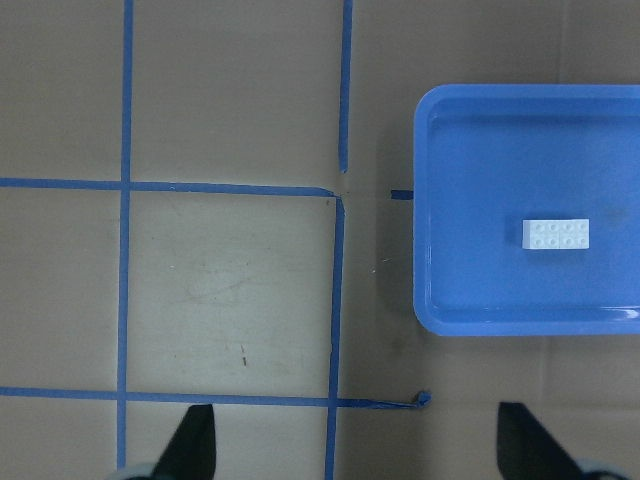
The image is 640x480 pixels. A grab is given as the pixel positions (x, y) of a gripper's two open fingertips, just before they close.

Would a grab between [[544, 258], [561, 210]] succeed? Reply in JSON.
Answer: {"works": true}

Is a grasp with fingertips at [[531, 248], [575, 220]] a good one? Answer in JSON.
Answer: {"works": false, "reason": "too_narrow"}

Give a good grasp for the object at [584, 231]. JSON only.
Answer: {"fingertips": [[551, 257], [552, 211]]}

